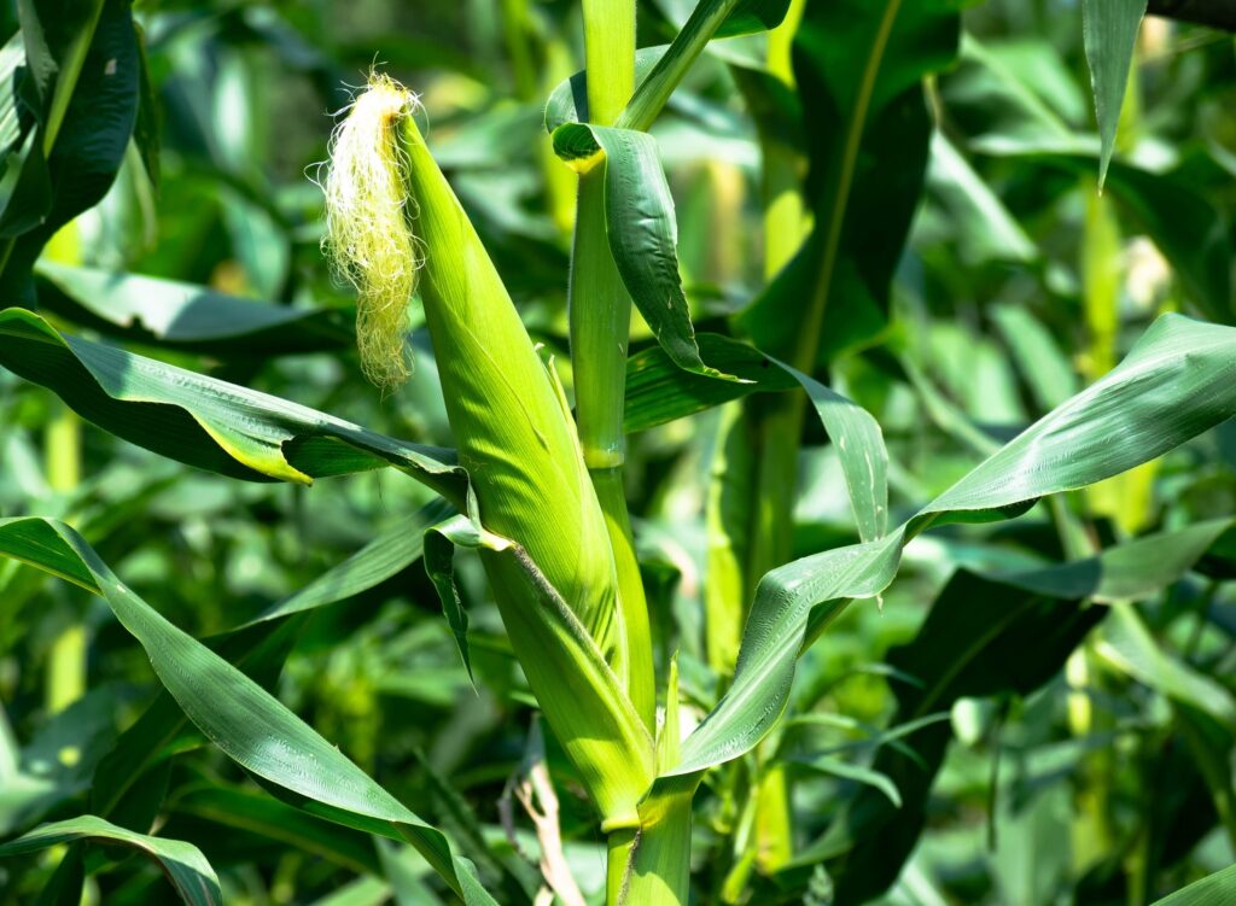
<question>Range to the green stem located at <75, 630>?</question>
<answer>119.6 cm</answer>
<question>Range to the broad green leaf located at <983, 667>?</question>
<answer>98.5 cm</answer>
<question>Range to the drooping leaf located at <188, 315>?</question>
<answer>96.1 cm</answer>
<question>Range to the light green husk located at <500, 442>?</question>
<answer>72.6 cm</answer>
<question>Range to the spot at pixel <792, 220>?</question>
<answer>100.9 cm</answer>
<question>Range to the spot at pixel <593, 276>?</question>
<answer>75.0 cm</answer>
